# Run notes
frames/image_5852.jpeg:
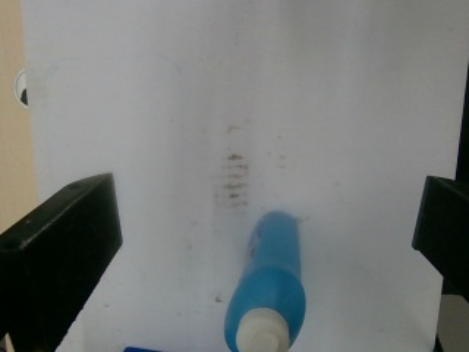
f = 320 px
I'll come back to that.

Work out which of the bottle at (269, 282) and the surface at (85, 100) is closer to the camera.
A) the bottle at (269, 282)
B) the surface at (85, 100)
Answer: A)
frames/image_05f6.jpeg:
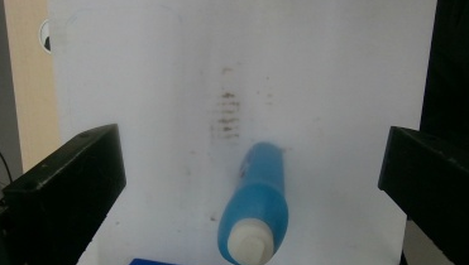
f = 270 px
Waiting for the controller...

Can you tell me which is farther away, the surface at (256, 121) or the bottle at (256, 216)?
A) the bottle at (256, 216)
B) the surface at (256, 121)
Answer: B)
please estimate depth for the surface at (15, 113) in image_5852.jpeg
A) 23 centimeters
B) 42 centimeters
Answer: B)
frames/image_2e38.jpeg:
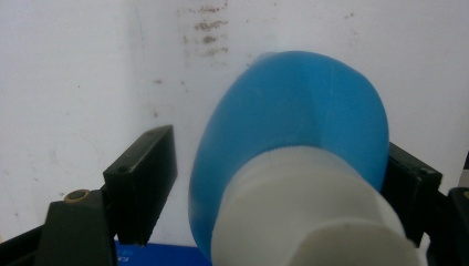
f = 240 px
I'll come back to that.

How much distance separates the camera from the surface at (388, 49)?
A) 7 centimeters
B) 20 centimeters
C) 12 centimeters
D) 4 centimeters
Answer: B)
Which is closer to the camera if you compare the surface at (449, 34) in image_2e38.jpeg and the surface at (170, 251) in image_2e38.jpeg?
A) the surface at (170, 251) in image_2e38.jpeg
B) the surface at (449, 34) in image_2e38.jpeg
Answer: B)
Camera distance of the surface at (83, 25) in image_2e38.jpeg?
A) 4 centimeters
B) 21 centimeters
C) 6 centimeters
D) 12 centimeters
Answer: B)
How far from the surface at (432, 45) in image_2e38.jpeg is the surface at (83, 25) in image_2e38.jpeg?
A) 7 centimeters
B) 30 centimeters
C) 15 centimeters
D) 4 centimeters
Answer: B)
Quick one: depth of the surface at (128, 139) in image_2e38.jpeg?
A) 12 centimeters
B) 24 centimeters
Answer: B)
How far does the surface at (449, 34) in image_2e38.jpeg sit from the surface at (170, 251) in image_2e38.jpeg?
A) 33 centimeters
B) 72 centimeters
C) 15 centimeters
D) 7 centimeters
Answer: A)
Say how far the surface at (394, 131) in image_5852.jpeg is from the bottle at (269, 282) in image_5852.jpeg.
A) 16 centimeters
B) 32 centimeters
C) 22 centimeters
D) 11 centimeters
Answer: C)
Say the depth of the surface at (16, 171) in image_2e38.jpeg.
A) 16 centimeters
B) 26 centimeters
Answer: B)
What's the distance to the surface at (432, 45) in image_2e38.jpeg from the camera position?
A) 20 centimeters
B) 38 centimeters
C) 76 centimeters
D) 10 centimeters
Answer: A)
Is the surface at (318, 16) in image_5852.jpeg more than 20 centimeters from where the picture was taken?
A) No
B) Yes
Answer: B)
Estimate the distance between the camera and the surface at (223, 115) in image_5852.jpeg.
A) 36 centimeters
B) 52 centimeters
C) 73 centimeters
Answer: A)
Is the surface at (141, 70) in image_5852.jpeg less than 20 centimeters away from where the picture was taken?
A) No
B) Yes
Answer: A)
